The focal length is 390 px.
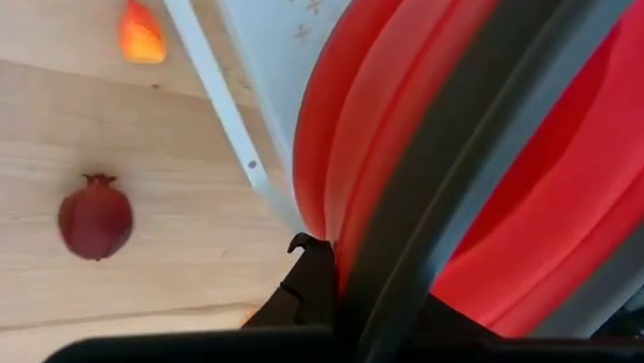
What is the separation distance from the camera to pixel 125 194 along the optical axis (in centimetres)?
25.9

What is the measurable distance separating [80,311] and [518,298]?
30.7cm

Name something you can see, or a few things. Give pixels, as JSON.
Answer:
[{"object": "bowl", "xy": [397, 143]}]

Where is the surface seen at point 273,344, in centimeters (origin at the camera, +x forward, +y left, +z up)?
(3.7, 0.5, -1.5)

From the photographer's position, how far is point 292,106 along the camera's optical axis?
162 mm

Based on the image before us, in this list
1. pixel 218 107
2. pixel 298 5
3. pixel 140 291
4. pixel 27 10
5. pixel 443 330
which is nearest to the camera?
pixel 443 330

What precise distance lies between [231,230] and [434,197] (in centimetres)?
29.9

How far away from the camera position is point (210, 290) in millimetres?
354

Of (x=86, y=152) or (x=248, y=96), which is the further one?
(x=248, y=96)

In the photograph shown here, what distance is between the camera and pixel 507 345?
36 mm

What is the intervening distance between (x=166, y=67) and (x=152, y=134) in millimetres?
48

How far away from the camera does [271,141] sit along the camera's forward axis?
322mm

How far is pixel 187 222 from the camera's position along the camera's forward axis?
1.030ft

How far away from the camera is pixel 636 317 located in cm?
84.2

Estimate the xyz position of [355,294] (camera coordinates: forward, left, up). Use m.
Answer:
(0.069, -0.006, -0.020)

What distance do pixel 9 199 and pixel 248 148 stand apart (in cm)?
16.4

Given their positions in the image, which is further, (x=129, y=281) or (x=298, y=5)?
(x=129, y=281)

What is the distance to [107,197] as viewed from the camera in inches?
9.65
